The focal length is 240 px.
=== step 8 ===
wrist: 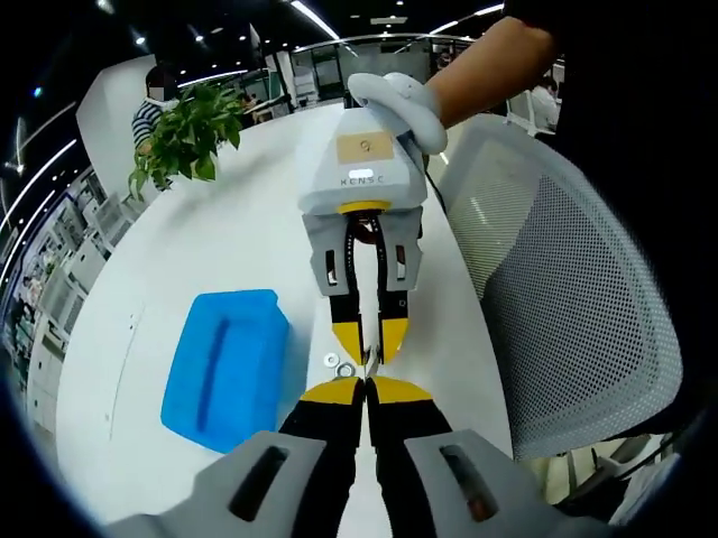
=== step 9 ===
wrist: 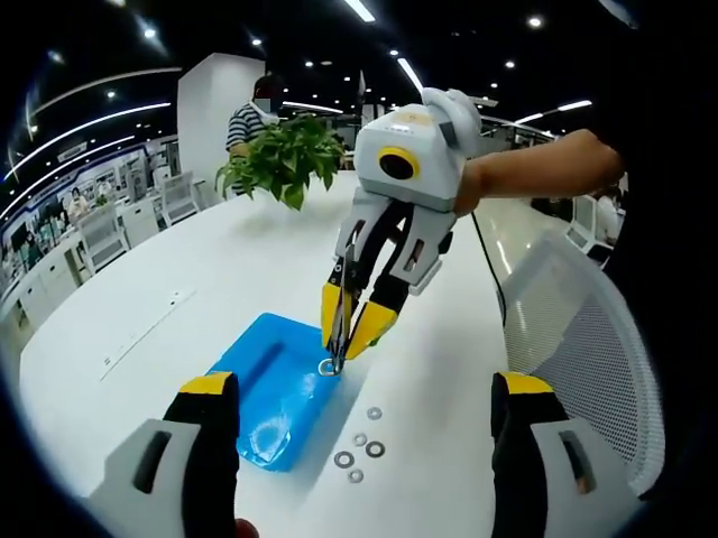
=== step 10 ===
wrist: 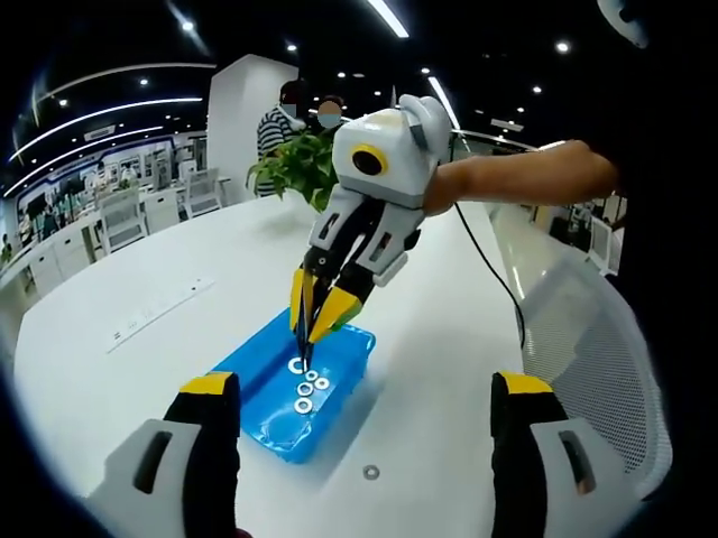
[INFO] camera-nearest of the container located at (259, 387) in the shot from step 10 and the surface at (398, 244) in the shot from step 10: The surface at (398, 244) in the shot from step 10
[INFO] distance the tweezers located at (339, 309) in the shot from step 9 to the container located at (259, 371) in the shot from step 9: 17.9 cm
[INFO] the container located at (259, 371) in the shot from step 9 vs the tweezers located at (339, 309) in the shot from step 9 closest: The tweezers
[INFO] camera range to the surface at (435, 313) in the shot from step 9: 36.6 cm
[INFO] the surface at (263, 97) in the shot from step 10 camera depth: 243.8 cm
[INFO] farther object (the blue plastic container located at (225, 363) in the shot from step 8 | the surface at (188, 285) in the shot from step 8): The surface at (188, 285) in the shot from step 8
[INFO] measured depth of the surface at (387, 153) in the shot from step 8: 9.6 cm
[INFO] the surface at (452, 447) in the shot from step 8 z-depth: 4.9 cm
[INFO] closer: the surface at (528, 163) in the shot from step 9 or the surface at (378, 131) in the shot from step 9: The surface at (378, 131) in the shot from step 9
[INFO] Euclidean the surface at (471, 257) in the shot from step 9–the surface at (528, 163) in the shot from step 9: 36.3 cm
